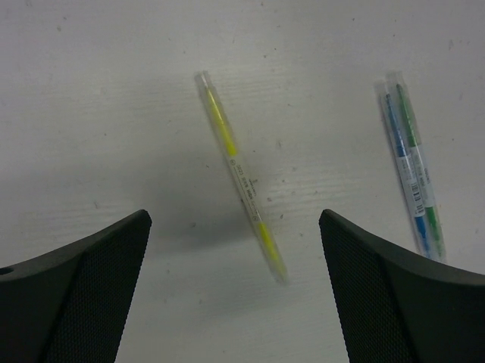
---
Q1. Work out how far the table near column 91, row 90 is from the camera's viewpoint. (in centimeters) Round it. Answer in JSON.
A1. {"result_cm": 17}

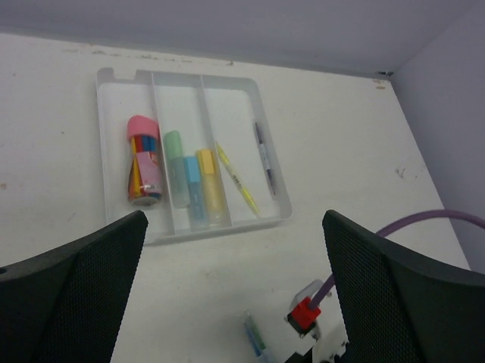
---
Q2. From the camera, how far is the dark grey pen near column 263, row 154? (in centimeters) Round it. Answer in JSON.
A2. {"result_cm": 51}

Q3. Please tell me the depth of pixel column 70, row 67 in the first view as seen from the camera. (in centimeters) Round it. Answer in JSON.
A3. {"result_cm": 17}

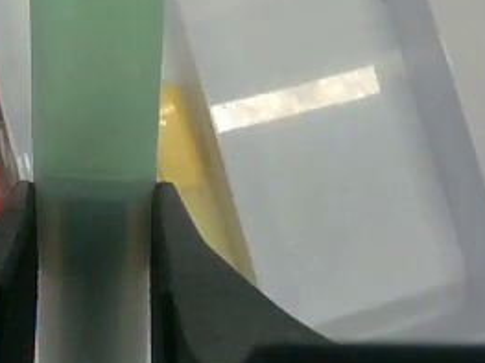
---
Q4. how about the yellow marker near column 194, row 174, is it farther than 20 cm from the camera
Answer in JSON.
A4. {"result": true}

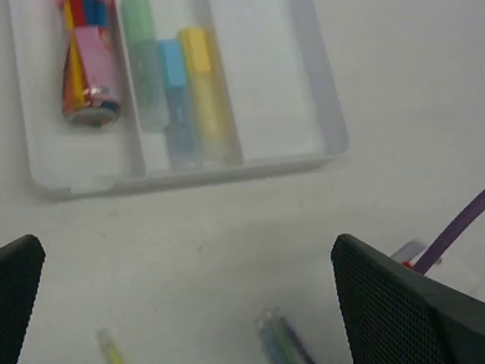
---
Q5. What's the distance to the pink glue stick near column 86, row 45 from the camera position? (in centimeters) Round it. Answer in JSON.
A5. {"result_cm": 34}

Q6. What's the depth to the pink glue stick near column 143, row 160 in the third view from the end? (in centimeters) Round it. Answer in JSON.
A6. {"result_cm": 39}

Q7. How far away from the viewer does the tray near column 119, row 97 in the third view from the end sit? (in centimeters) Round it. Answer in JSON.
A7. {"result_cm": 45}

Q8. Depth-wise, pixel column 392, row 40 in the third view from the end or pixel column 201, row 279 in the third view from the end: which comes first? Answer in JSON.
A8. {"result": "pixel column 201, row 279 in the third view from the end"}

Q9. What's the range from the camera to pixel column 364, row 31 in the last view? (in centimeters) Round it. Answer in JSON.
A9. {"result_cm": 51}

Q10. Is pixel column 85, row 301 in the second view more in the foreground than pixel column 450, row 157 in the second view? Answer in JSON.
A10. {"result": true}

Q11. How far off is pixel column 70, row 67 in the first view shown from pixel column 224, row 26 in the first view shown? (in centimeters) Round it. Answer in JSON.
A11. {"result_cm": 9}

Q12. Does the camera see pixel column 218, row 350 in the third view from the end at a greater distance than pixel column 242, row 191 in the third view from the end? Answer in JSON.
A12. {"result": false}

